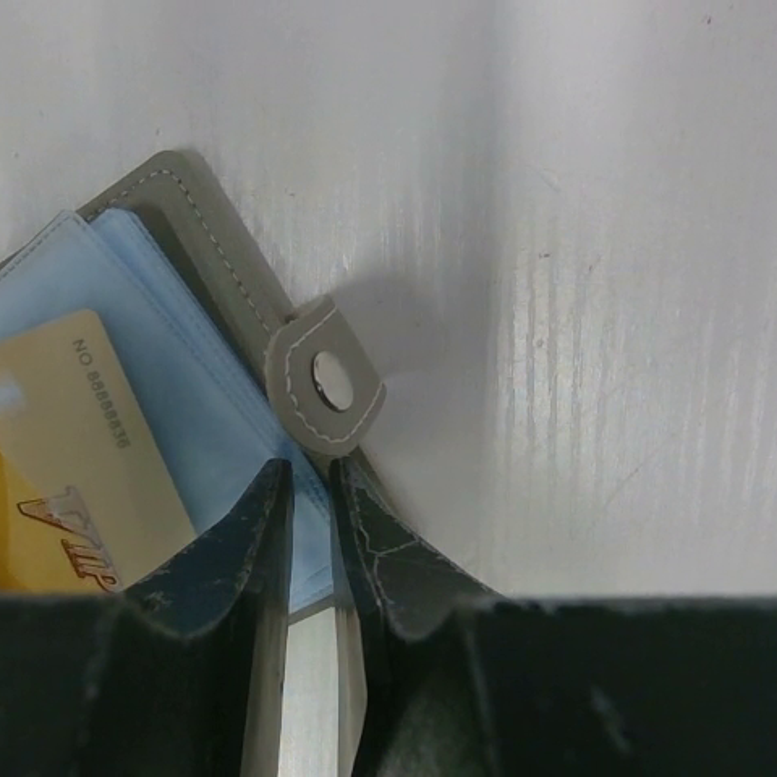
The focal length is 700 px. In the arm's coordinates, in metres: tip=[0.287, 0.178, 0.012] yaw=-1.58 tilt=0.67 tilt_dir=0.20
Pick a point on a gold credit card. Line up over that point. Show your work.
Gold credit card: at (20, 416)
Where the gripper would land: (311, 463)
Offset right in the image ≈ -0.064 m
Offset up in the image ≈ 0.009 m
Image right, in the arm's axes = (cos(yaw), sin(yaw)) = (cos(-1.58), sin(-1.58)) = (-0.009, -1.000)
Image up, in the arm's axes = (-sin(yaw), cos(yaw)) = (1.000, -0.009)
Move = offset right × image right + offset up × image up = -0.064 × (-0.009, -1.000) + 0.009 × (1.000, -0.009) = (0.010, 0.064) m
Target = tip + move = (0.287, 0.178) + (0.010, 0.064) = (0.297, 0.242) m
Length of the move = √(0.010² + 0.064²) = 0.065 m
Lined up to begin with (within 0.02 m)? 0.065 ≥ 0.02, so no
